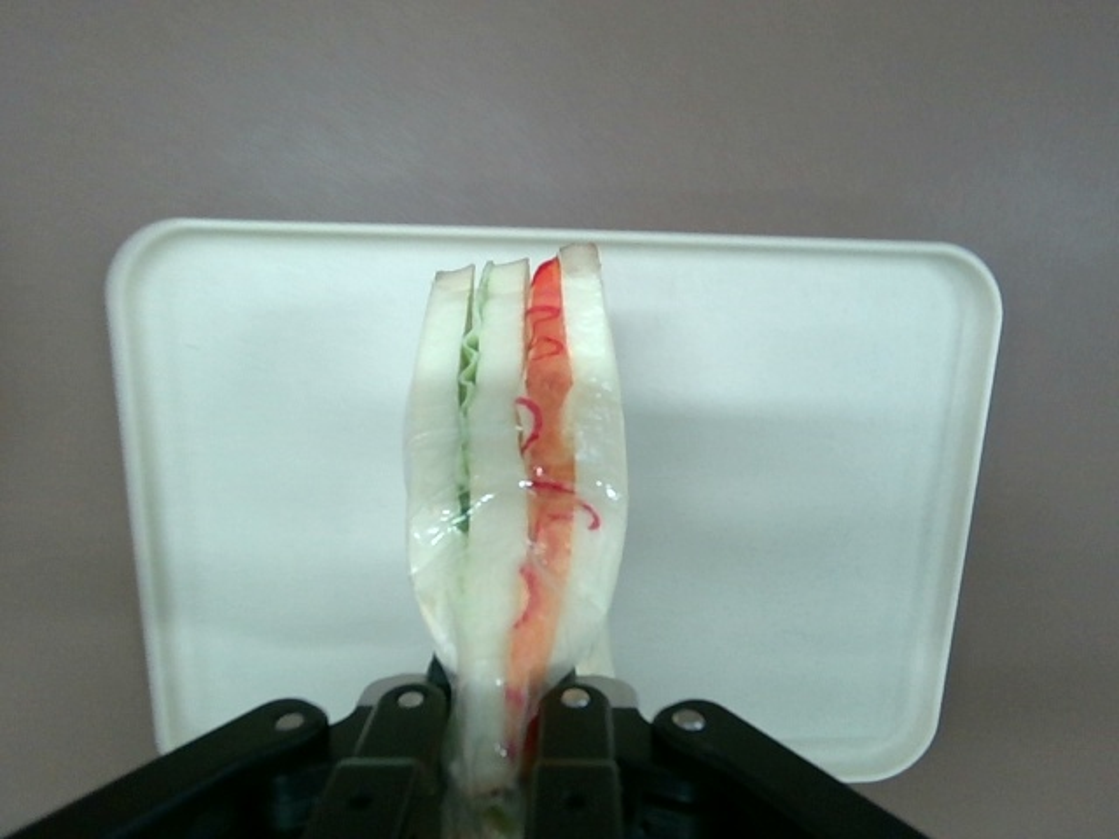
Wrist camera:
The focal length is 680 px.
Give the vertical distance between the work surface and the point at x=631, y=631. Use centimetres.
0.0
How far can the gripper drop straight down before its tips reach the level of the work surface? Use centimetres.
15.3
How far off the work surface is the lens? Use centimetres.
30.3
